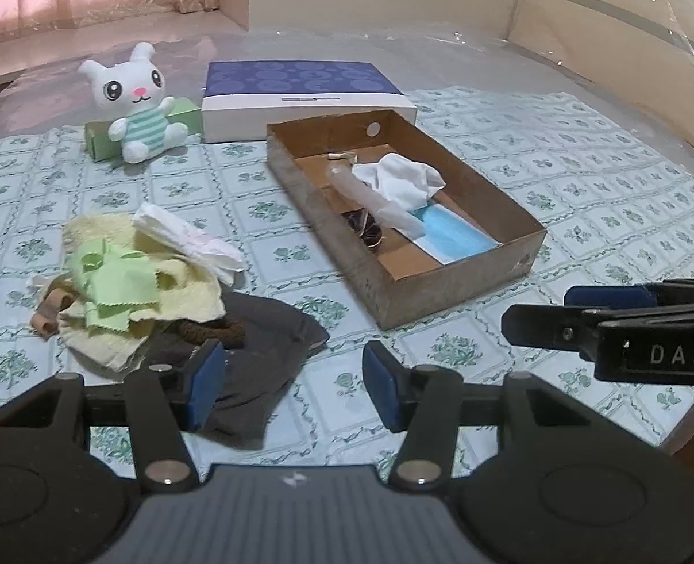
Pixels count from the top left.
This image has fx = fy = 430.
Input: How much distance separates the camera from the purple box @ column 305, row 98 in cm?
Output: 65.4 centimeters
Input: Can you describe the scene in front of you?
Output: A table covered with a patterned cloth holds a heap of cloths, an open brown box with a few items inside, and a white stuffed toy by some closed boxes. My black gripper is in the foreground, and part of another black device shows on the right.
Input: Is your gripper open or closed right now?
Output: My gripper is open.
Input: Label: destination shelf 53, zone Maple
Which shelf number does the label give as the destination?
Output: Shelf 53
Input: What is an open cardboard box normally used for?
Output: It is normally used for holding or storing things.
